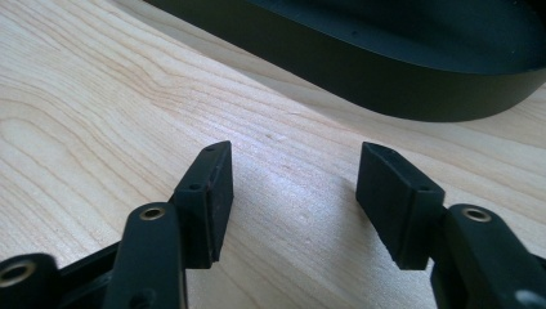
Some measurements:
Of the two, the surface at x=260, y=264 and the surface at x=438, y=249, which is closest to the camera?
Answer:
The surface at x=438, y=249
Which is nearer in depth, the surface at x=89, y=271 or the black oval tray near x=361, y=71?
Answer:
The surface at x=89, y=271
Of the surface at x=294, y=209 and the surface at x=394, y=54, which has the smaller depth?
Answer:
The surface at x=294, y=209
